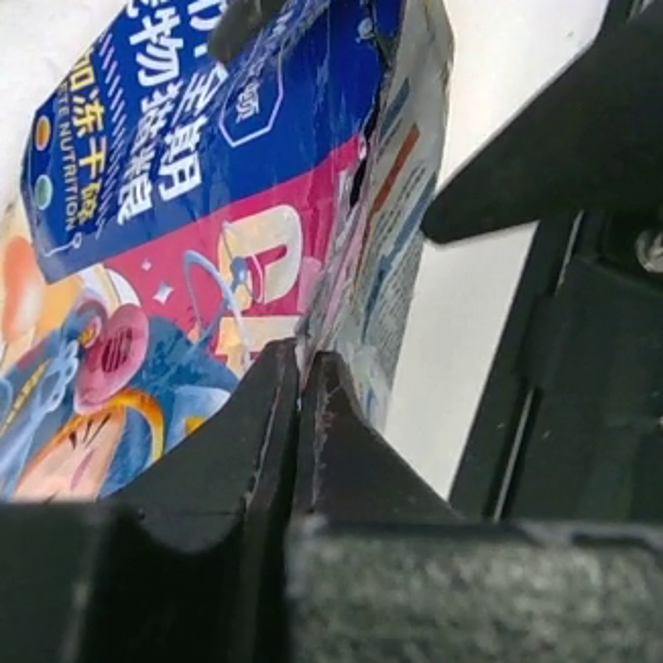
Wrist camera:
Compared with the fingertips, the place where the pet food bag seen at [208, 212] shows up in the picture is higher.
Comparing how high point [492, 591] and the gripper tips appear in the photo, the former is lower.
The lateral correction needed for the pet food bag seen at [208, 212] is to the left.
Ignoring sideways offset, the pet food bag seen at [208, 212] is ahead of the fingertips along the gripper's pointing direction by 4.8 centimetres.
